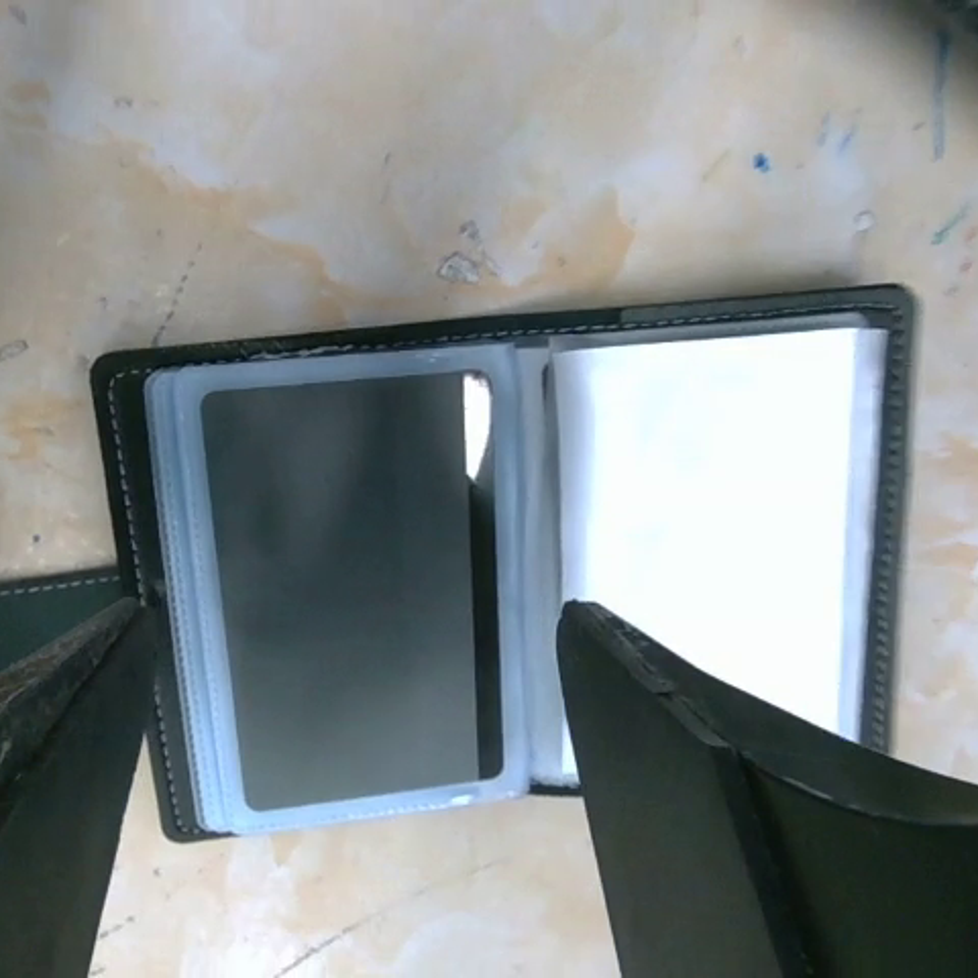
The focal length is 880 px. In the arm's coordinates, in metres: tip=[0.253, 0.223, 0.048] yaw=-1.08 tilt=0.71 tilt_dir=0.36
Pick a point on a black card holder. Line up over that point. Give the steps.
Black card holder: at (877, 306)
Going straight down, the gripper lands at: (349, 580)
Gap right in the picture ~ 0.107 m
Gap up in the picture ~ 0.054 m
Picture right, in the arm's axes = (cos(yaw), sin(yaw)) = (cos(-1.08), sin(-1.08)) = (0.471, -0.882)
Picture up, in the arm's axes = (-sin(yaw), cos(yaw)) = (0.882, 0.471)
Move = gap right * picture right + gap up * picture up = 0.107 * (0.471, -0.882) + 0.054 * (0.882, 0.471) = (0.098, -0.069) m
Target = tip + move = (0.253, 0.223) + (0.098, -0.069) = (0.351, 0.154) m
Distance to move = sqrt(0.098**2 + (-0.069)**2) = 0.120 m
Already lined up (within 0.02 m)? 0.120 >= 0.02, so no
